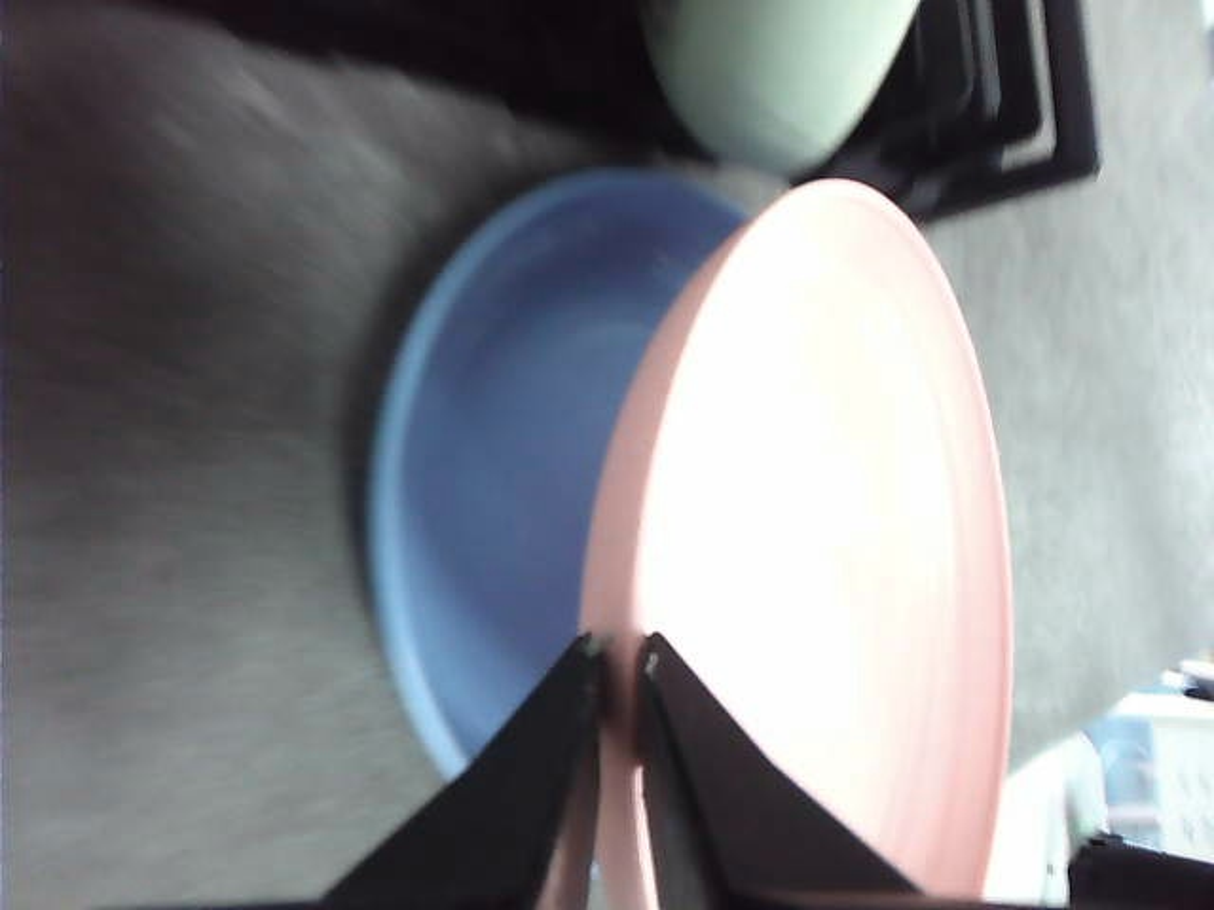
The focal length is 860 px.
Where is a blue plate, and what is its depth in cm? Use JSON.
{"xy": [533, 327], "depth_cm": 24.7}
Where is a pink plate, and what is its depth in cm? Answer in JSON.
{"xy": [799, 510], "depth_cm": 21.7}
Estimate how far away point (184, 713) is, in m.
0.185
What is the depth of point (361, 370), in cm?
21.7
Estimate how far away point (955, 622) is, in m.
0.266
